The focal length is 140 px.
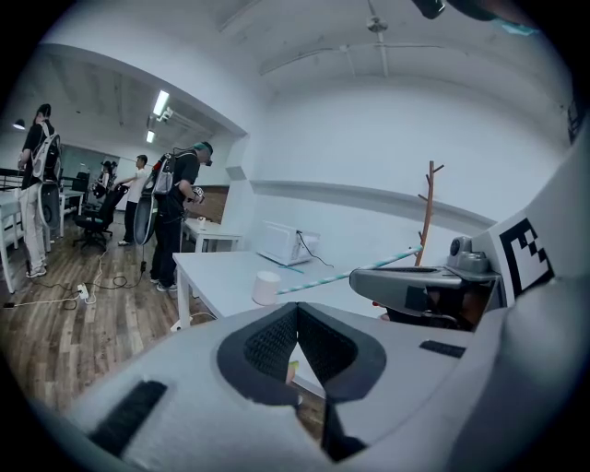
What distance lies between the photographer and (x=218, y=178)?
7.618 ft

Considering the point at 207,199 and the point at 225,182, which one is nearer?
the point at 225,182

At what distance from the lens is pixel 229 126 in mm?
1476

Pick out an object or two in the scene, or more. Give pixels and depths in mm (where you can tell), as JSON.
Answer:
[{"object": "straw", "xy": [337, 277]}, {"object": "cup", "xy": [266, 288], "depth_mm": 411}]

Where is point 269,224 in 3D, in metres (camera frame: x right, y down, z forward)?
(-0.172, -0.074, 0.927)

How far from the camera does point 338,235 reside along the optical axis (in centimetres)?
128.2

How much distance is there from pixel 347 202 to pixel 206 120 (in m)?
3.782

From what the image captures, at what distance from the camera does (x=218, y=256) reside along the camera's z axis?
2.362ft

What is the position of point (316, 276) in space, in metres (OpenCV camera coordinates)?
(0.136, 0.258, 0.854)

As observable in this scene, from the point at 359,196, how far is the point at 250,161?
1443mm

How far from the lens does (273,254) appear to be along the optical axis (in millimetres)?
896

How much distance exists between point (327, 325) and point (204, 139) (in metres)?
4.663

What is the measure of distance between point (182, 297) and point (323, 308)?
0.840 meters

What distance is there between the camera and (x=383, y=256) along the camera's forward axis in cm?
107.2

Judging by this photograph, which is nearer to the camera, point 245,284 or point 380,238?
point 245,284

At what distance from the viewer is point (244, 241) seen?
1.880 meters

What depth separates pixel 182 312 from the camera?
0.597 metres

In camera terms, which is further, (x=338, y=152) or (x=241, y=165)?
(x=241, y=165)
